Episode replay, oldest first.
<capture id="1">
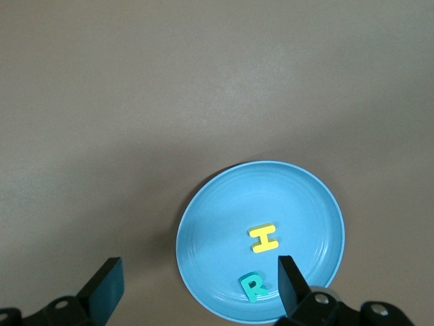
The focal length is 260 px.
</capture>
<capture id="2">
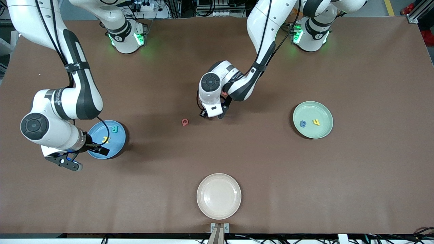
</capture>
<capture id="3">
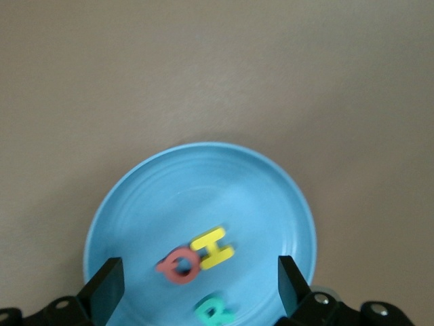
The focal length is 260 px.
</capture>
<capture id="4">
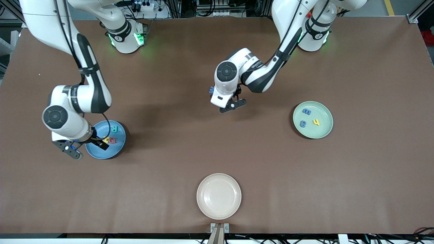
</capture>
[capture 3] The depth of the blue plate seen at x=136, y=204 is 225 mm.
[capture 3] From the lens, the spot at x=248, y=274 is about 249 mm away.
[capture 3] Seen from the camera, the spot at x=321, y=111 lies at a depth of 260 mm.
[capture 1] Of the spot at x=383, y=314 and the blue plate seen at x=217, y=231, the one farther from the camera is the blue plate seen at x=217, y=231.
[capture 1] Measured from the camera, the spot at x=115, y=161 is 295 mm away.
